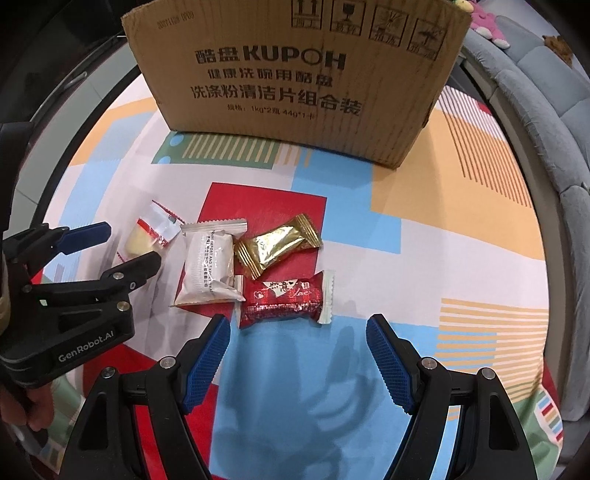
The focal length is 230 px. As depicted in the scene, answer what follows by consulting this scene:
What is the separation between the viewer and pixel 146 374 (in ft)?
0.206

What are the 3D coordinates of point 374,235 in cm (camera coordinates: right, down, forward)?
(5.6, -1.4, 16.1)

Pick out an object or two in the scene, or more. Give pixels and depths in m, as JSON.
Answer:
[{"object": "white packet", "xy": [208, 268], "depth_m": 0.124}]

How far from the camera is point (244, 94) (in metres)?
0.135

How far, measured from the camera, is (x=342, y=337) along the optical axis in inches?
5.53

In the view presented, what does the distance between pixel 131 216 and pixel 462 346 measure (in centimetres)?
30.8

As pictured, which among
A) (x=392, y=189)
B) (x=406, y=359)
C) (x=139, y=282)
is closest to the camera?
(x=406, y=359)

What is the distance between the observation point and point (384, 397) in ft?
0.418

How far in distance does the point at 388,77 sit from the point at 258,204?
0.421 ft

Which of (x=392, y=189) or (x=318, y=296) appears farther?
(x=392, y=189)

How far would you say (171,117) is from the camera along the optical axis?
0.544 ft

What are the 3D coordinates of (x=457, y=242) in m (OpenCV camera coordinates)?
(0.135, -0.011, 0.160)

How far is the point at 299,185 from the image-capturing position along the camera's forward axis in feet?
0.566

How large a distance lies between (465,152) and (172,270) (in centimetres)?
31.9

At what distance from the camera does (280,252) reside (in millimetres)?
146

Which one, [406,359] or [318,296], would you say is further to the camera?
[318,296]

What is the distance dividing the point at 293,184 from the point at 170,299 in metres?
0.130

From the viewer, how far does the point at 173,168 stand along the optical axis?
0.595ft
